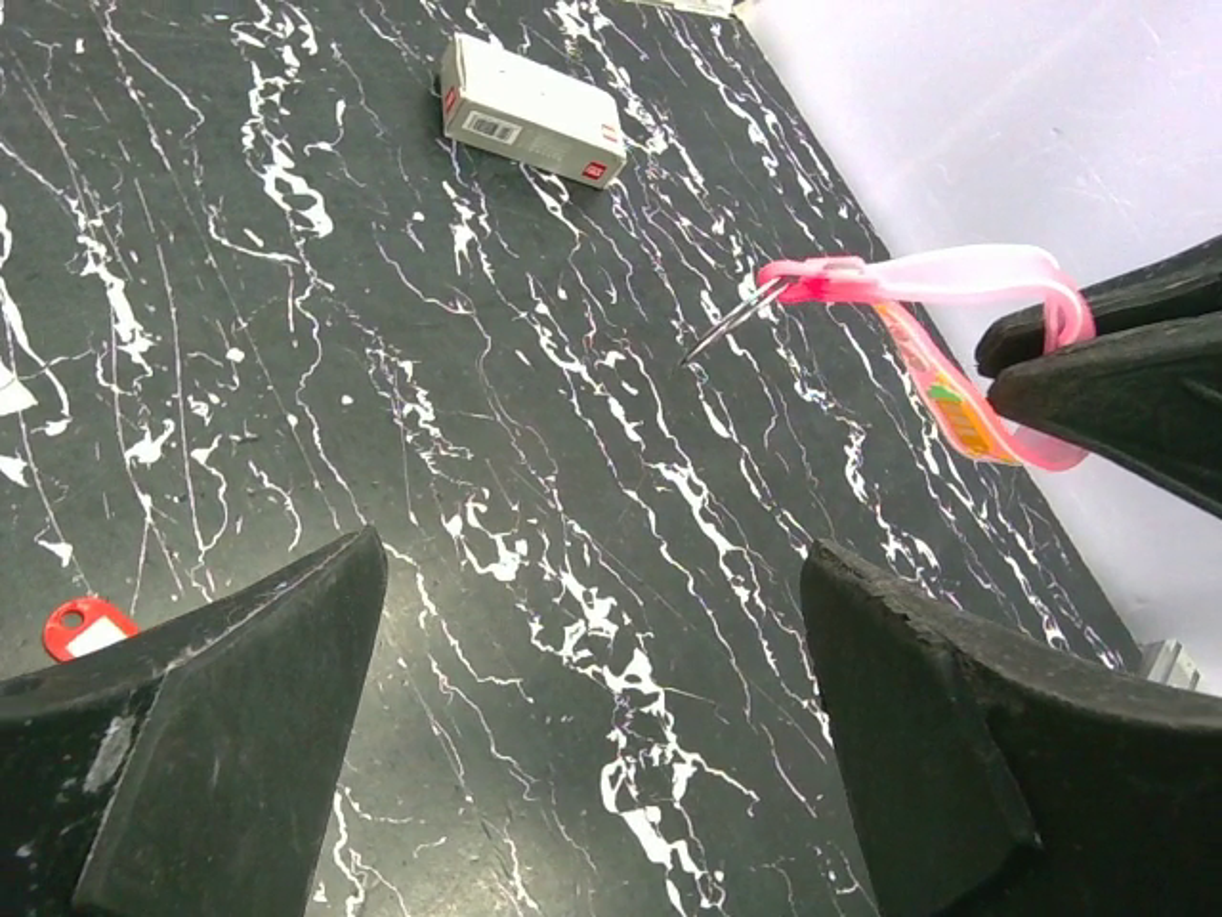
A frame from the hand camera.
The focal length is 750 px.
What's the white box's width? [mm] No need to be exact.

59

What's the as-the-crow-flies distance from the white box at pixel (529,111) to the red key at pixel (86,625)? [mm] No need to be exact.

350

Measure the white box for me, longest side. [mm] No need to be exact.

120

